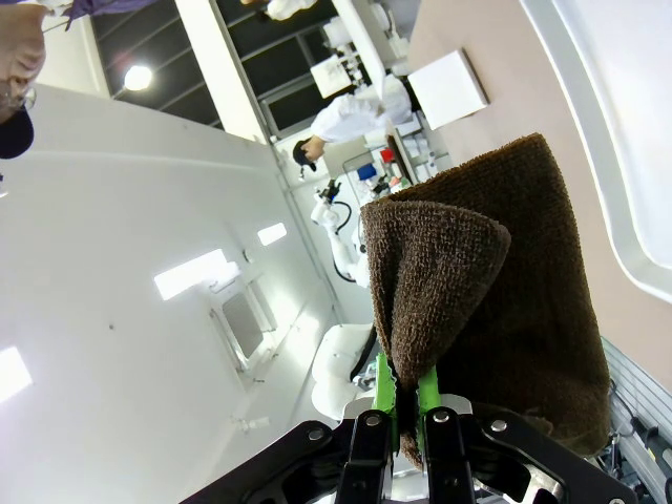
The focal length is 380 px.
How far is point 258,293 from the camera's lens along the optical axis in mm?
3841

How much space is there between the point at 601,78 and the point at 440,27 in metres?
0.429

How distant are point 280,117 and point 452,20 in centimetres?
634.5

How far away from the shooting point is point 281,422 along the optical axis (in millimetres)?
3204

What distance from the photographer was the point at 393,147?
2244 millimetres

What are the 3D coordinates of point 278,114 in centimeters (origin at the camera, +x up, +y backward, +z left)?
(261.6, -636.3, 91.2)

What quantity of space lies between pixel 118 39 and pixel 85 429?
712.4 cm

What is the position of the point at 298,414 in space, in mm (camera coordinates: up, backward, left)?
(-1484, -3574, 314)

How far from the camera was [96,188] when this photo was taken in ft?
6.799

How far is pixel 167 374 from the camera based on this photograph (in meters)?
2.141

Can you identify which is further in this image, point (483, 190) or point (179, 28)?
point (179, 28)

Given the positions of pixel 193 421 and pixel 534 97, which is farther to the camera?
pixel 193 421

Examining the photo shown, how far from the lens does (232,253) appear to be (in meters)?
3.640

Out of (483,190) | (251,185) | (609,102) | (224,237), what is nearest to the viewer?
(483,190)

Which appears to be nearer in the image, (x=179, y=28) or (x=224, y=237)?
(x=224, y=237)

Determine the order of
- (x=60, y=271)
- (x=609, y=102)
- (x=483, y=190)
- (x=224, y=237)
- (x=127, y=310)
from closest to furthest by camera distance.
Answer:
(x=483, y=190), (x=609, y=102), (x=60, y=271), (x=127, y=310), (x=224, y=237)

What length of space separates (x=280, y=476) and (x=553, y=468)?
67 mm

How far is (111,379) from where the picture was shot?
1.711 m

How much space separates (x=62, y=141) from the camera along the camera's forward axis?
184.7 cm

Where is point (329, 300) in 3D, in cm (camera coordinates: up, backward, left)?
(-61.1, -627.2, 2.3)

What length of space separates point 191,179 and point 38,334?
231.2cm

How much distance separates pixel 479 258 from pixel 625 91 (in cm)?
25.9

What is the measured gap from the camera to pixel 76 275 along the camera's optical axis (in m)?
1.728
